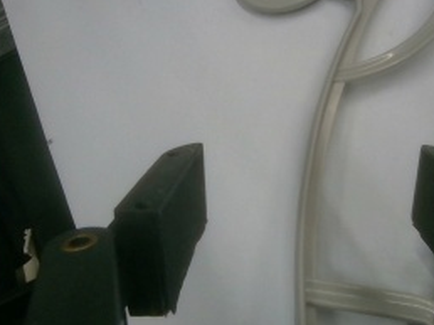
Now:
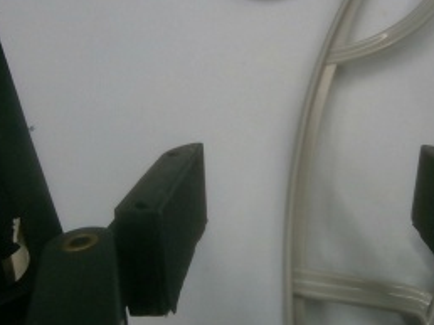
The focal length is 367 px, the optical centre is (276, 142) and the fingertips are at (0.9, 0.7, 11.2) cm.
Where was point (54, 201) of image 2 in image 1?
[71, 208]
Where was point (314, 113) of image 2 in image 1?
[324, 129]
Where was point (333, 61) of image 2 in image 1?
[342, 79]
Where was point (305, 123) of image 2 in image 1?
[315, 139]
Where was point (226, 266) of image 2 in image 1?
[237, 275]
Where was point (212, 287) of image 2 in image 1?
[223, 295]
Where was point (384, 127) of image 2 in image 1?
[390, 141]
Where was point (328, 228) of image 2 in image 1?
[339, 239]
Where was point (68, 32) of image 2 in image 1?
[84, 47]
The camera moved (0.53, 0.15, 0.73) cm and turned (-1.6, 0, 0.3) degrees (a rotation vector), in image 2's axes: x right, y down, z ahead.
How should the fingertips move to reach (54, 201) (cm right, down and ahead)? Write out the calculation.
In image 1: (71, 208)
Lens distortion: small
Corrected for the turn = (71, 208) rotated by (1.6, 0, -0.3) degrees = (72, 199)
Shift in x = 72 − 54 = 18 px
Pixels from centre = 72 − 276 = -204 px
Depth = (focal length × move right − pixels from centre × move ahead) ÷ shift = (367 × 0.53 − (-204) × 0.73) ÷ 18 = (194.51 − (-148.92)) ÷ 18 = 343.43 ÷ 18 = 19.1 cm
Right of the camera = (x − centre x) × depth ÷ focal length = (54 − 276) × 19.1 ÷ 367 = -11.6 cm
Down from the camera = (y − centre y) × depth ÷ focal length = (201 − 142) × 19.1 ÷ 367 = 3.1 cm
From the fingertips = (right, down, depth) − fingertips = (-11.6, 3.1, 19.1) − (0.9, 0.7, 11.2) = (-12.5, 2.4, 7.9) cm
Between the fingers? no
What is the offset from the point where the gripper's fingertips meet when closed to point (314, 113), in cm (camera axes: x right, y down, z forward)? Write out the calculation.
In image 1: (324, 129)
Lens distortion: small, but the shift is too small to rely on once the turn is undone
Estimated depth ≈ 17.6 cm
Right of the camera = (x − centre x) × depth ÷ focal length = (314 − 276) × 17.6 ÷ 367 = 1.8 cm
Down from the camera = (y − centre y) × depth ÷ focal length = (113 − 142) × 17.6 ÷ 367 = -1.4 cm
From the fingertips = (right, down, depth) − fingertips = (1.8, -1.4, 17.6) − (0.9, 0.7, 11.2) = (0.9, -2.1, 6.4) cm
Between the fingers? no
